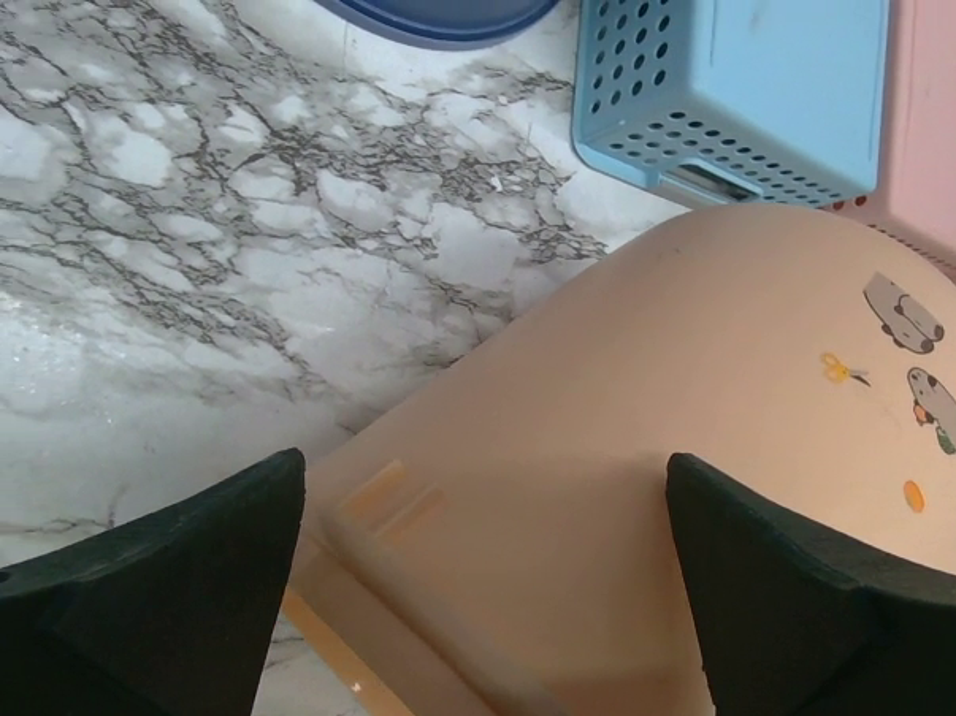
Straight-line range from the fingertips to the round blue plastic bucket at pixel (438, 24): 260 millimeters.
